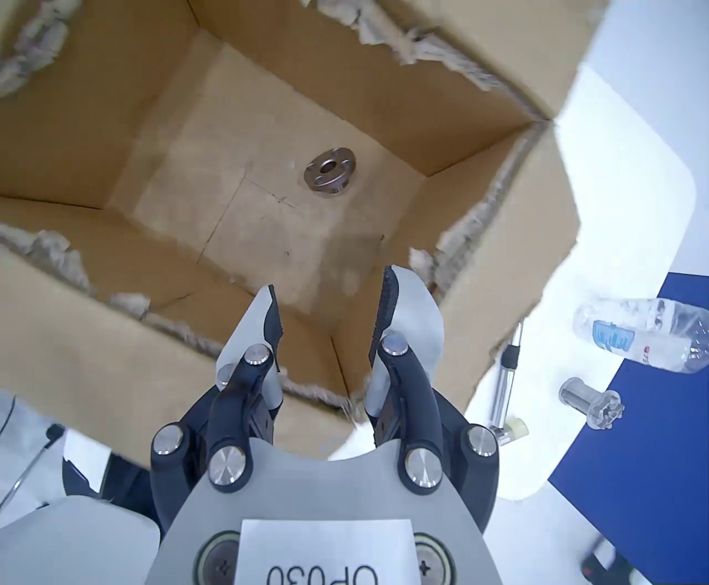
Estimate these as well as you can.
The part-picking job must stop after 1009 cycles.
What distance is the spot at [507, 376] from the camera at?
It's roughly 369 mm from the lens.
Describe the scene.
A two-fingered gripper points down towards an open cardboard box with rough, torn edges, and a round metal part lies on the bottom of the box. The box is on a white surface, with a clear plastic bottle and a few other small items off to the right. A blue area shows at the right edge of the photo.
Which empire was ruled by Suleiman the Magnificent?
The Ottoman Empire
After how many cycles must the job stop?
The job must stop after 1009 cycles.
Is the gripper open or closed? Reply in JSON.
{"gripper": "open"}
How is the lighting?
Bright, with some soft shadows
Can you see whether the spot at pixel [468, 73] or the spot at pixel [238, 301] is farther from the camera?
The more distant is the spot at pixel [238, 301].
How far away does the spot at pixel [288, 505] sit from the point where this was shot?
I'd say 53 mm.
